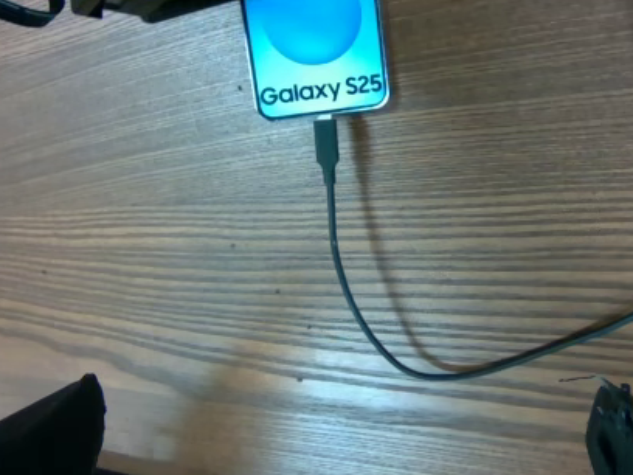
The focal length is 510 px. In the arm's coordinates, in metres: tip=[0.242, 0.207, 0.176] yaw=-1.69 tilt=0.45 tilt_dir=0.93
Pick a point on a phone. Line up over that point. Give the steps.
Phone: pixel (312, 10)
Going straight down, the gripper lands at: (488, 222)
Error right in the image ≈ -0.090 m
Error up in the image ≈ 0.108 m
Image right, in the arm's axes = (cos(yaw), sin(yaw)) = (cos(-1.69), sin(-1.69)) = (-0.119, -0.993)
Image up, in the arm's axes = (-sin(yaw), cos(yaw)) = (0.993, -0.119)
Move = error right · image right + error up · image up = -0.090 · (-0.119, -0.993) + 0.108 · (0.993, -0.119) = (0.118, 0.077) m
New position = tip + move = (0.242, 0.207) + (0.118, 0.077) = (0.360, 0.284) m
Length of the move = √(0.118² + 0.077²) = 0.141 m
Lined up before moving (within 0.02 m)? 0.141 ≥ 0.02, so no
